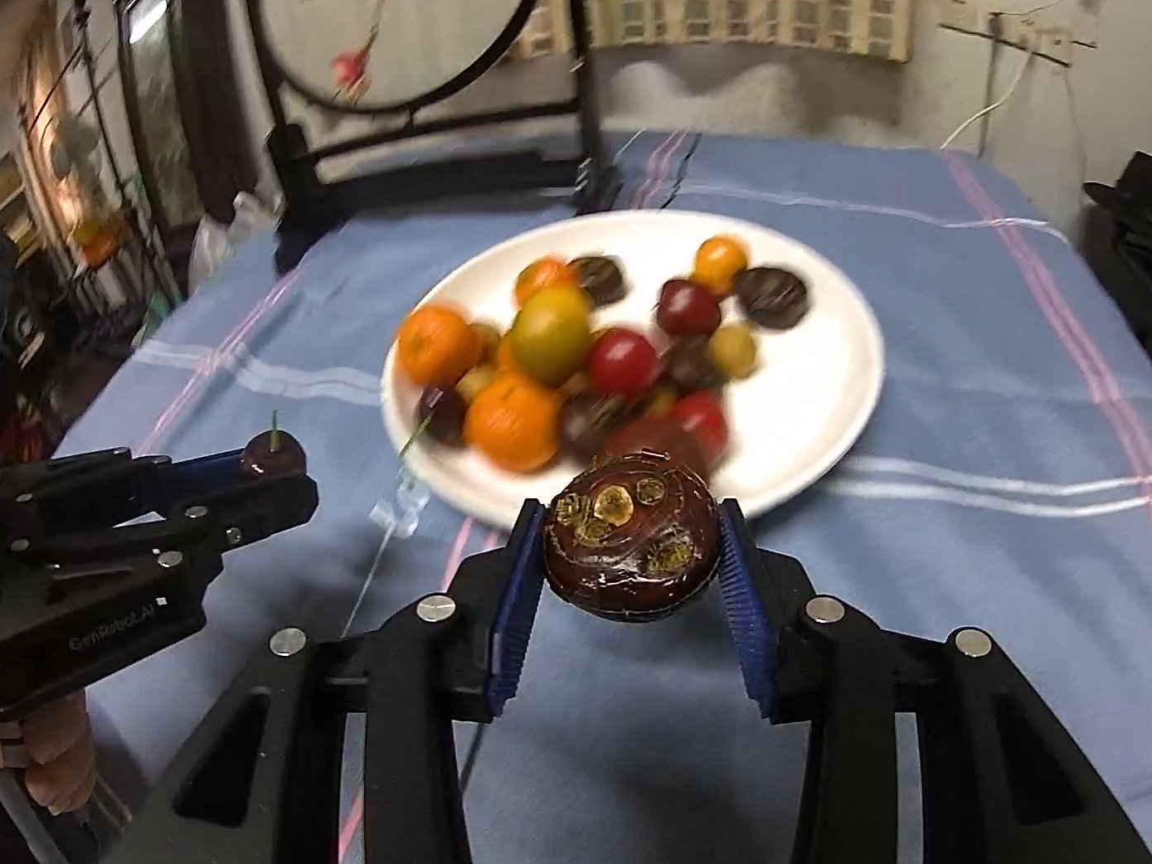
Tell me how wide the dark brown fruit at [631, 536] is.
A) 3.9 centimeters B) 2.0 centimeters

A)

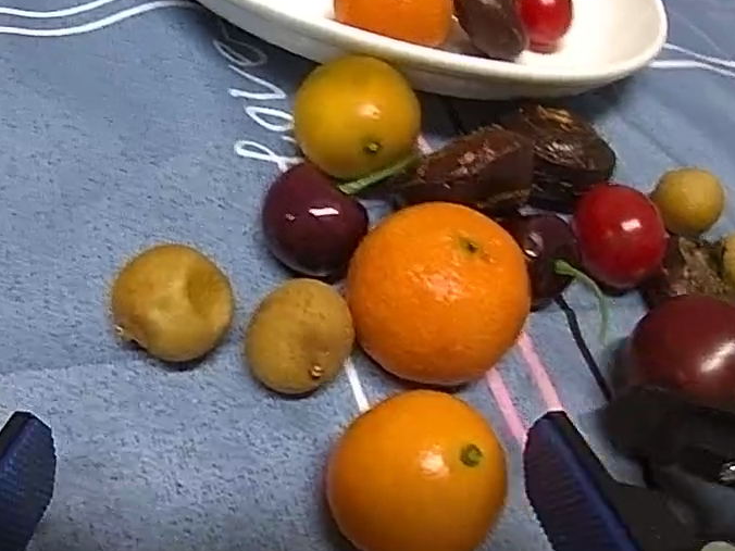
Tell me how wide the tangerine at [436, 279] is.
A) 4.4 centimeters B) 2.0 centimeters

A)

